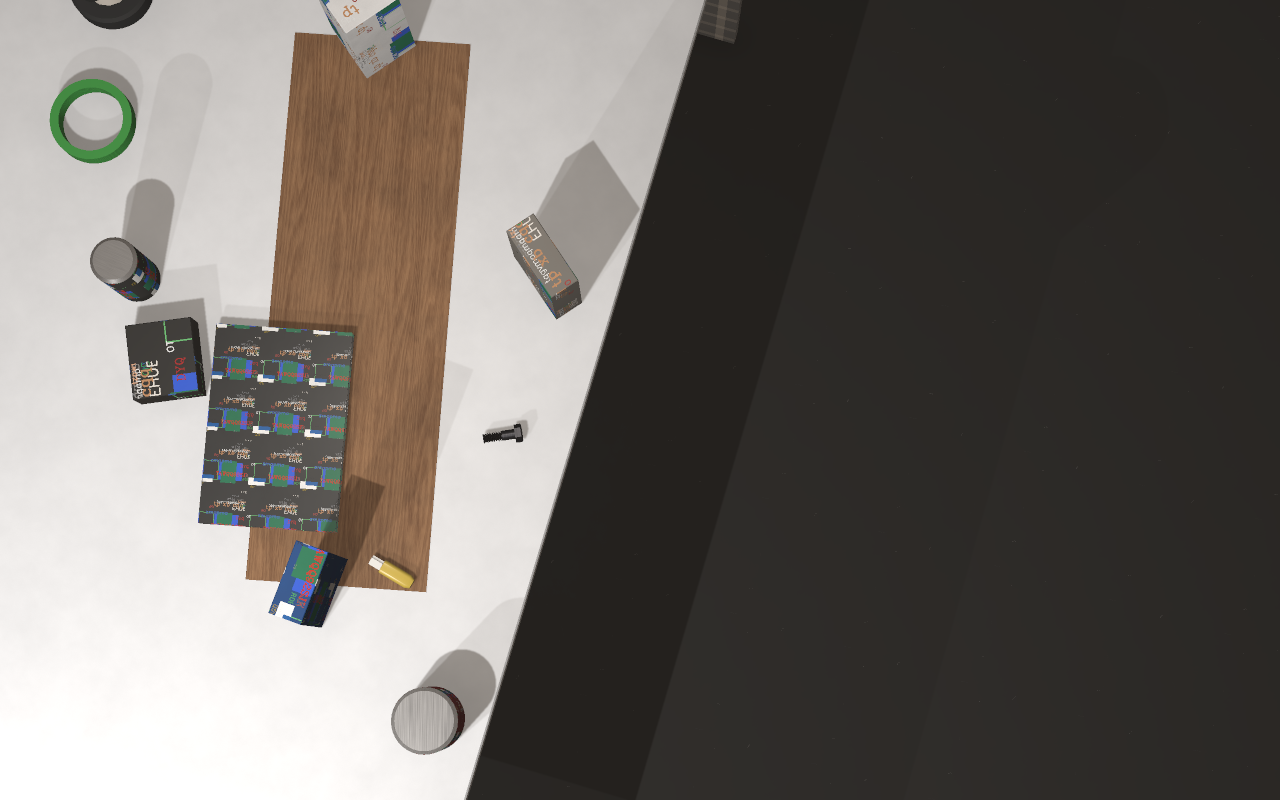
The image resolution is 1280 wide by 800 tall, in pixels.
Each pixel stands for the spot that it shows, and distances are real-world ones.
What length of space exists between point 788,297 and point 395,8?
122.3 centimetres

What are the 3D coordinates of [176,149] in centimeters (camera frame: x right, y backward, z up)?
(-54.9, -270.7, 29.7)

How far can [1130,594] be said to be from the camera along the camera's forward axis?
11.725 ft

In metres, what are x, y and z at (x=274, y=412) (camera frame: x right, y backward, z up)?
(-0.424, -2.652, -0.015)

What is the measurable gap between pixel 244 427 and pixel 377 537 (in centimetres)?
20.0

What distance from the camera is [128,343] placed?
2.632 m

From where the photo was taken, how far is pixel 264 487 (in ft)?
8.668

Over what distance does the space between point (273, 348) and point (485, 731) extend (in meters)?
0.508

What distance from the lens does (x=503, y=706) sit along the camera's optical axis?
3.555m

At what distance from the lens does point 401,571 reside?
2.636 m

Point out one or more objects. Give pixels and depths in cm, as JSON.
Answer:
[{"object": "bolt", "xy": [505, 435], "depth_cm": 265.1}]

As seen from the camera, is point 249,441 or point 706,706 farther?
point 706,706

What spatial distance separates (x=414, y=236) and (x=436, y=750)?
1.990 feet

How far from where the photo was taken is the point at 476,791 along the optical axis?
354.0cm

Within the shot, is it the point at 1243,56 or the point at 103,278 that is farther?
the point at 1243,56

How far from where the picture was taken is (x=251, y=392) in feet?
8.711

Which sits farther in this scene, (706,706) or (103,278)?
(706,706)

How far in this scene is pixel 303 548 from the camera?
2.485 meters
